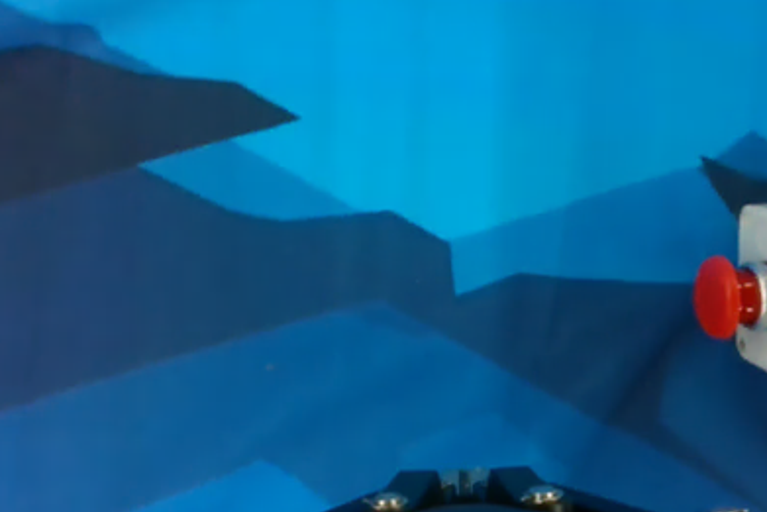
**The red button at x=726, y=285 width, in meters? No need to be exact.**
Around 0.03m, I'd say.

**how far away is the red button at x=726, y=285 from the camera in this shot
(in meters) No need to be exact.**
The camera is 0.37m from the red button at x=726, y=285.

